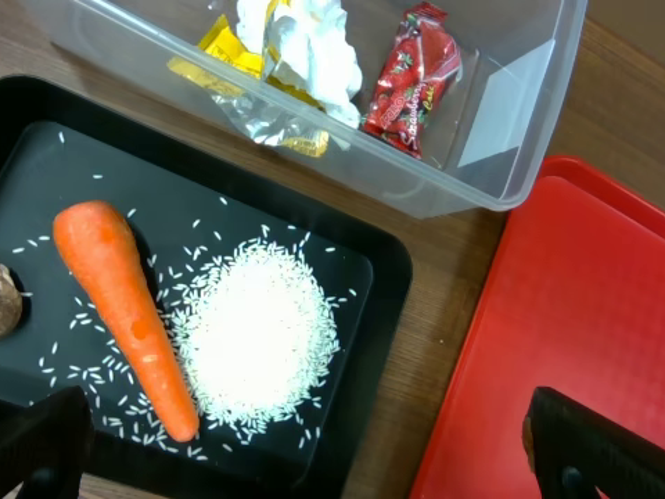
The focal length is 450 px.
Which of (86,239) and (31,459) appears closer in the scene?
(31,459)

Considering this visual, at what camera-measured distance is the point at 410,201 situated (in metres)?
0.308

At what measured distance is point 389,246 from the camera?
0.296 metres

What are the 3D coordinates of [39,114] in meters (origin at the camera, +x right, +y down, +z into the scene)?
(-0.180, -0.083, 0.265)

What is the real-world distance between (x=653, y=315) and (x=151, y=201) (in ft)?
1.380

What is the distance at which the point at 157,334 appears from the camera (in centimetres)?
25.6

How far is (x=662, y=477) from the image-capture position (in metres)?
0.062

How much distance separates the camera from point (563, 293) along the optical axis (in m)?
0.374

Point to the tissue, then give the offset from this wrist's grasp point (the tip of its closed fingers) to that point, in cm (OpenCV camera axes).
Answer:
(312, 33), offset (-0.8, -17.4, 19.6)

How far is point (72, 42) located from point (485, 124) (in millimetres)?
275

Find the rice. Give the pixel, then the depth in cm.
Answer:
(256, 333), 29.5 cm

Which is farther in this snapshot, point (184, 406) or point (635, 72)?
point (635, 72)

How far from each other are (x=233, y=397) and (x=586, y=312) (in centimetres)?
29.2

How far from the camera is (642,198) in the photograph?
0.390m

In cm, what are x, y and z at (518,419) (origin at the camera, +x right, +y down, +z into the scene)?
(14.2, 13.0, 34.8)

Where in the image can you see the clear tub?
[534,125]

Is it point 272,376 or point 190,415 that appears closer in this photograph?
point 190,415

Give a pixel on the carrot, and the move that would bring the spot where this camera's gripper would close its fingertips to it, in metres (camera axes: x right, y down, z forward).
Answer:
[125, 312], offset (-0.111, 0.001, 0.152)

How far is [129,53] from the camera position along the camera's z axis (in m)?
0.239

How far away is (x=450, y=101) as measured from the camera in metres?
0.363

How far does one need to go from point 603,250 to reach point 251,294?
0.301 m
